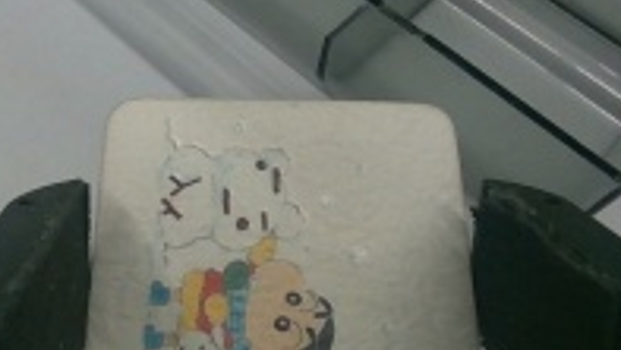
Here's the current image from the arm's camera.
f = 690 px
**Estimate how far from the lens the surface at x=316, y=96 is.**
It's 17.1 cm away.

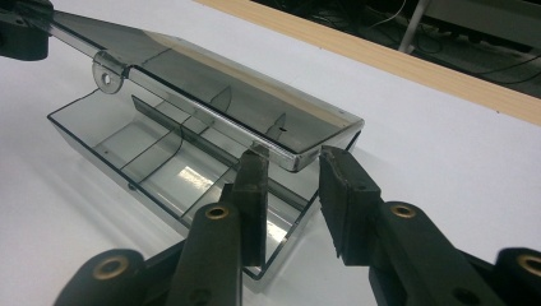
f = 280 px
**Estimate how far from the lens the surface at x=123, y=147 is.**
It's 22.9 cm away.

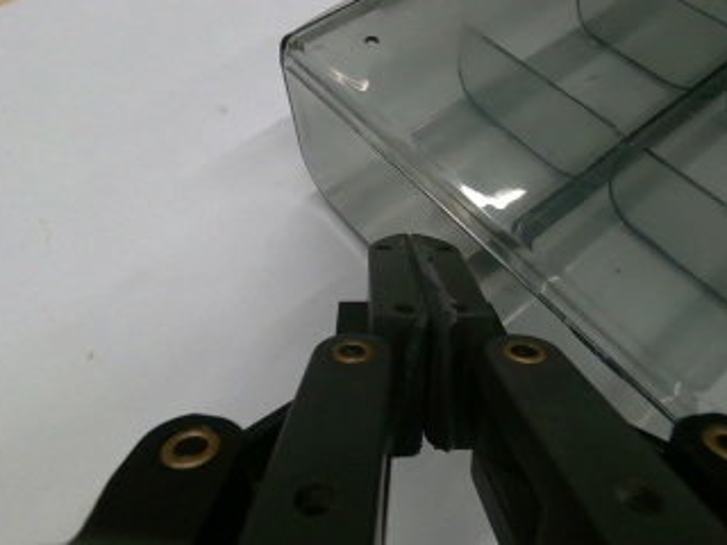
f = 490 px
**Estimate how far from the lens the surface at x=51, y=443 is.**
It's 11.7 cm away.

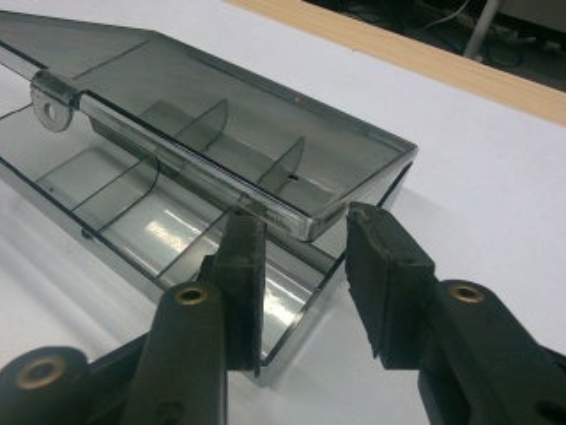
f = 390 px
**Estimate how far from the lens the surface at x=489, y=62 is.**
It's 151.1 cm away.

